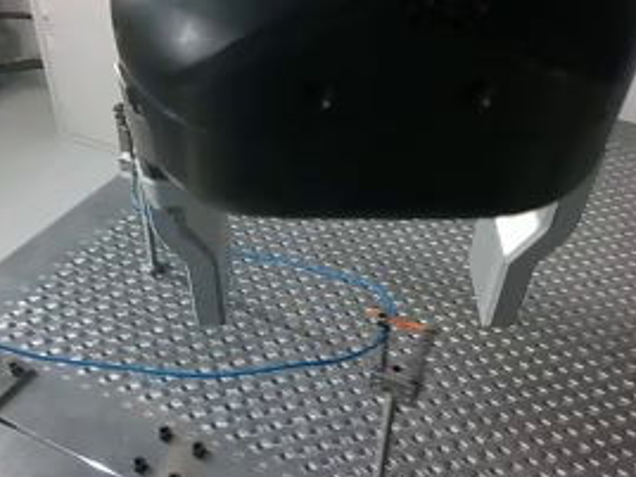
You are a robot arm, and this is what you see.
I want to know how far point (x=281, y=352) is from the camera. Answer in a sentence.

The camera is separated from point (x=281, y=352) by 24 inches.

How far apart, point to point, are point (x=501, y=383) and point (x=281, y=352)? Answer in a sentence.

Taking depth into account, point (x=501, y=383) and point (x=281, y=352) are 7 inches apart.

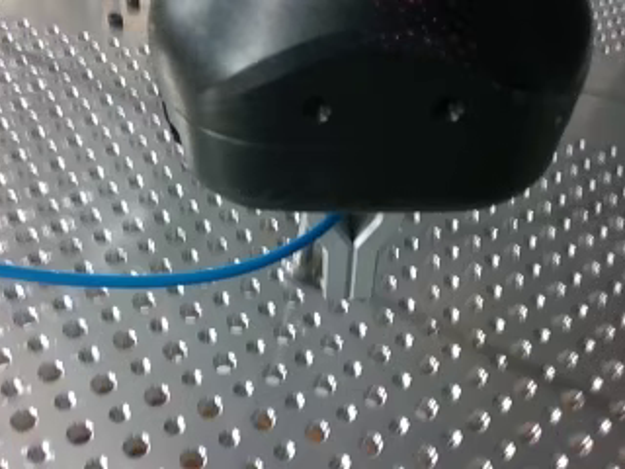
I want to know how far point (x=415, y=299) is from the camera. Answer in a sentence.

The camera is separated from point (x=415, y=299) by 10 inches.

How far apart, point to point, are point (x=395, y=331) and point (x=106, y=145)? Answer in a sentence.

Taking depth into account, point (x=395, y=331) and point (x=106, y=145) are 7 inches apart.

